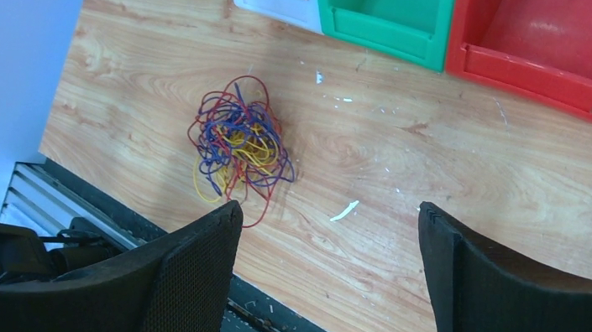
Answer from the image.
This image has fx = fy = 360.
In this picture, the red plastic bin at pixel 567,32 is positioned, with respect to the green plastic bin at pixel 386,3, to the right.
For the white plastic bin at pixel 278,2 to end up where the green plastic bin at pixel 386,3 is, the camera-frame move is 10.4 centimetres right, 0.5 centimetres down and 0.8 centimetres back.
